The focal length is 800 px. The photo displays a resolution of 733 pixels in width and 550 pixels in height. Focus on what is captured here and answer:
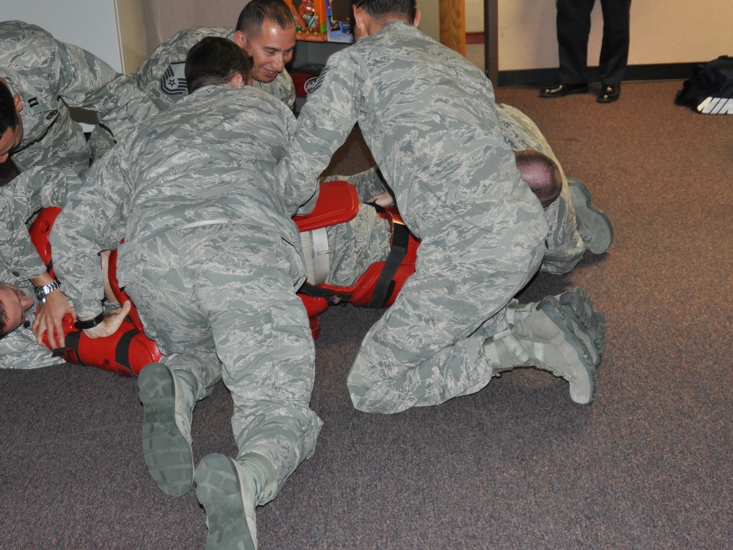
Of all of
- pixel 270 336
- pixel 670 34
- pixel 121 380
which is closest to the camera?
pixel 270 336

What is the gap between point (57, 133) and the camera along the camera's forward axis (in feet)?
9.59

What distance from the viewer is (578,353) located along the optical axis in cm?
204

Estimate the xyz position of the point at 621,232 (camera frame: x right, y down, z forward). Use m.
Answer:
(0.98, -0.16, 3.12)

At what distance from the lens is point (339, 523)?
1762mm

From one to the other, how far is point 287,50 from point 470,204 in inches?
53.5

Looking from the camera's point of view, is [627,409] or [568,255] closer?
[627,409]

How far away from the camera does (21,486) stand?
192cm

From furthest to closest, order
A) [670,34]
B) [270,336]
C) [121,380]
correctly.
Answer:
[670,34] → [121,380] → [270,336]

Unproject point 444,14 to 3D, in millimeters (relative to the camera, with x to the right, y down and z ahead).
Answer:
(448, -1492, 4594)

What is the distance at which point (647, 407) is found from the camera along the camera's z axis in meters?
2.09

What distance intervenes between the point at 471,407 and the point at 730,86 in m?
3.30

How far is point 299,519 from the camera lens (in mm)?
1782

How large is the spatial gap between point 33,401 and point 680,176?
2.86m

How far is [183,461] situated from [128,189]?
2.46ft

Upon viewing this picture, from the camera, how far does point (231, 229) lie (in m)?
1.87

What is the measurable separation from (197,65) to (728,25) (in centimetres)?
418

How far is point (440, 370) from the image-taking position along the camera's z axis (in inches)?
82.8

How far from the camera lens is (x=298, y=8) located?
4800 mm

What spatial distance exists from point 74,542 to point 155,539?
18 centimetres

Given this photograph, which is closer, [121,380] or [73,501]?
[73,501]

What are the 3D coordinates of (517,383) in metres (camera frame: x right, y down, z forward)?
(0.42, 0.30, 2.25)

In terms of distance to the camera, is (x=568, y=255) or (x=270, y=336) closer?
(x=270, y=336)
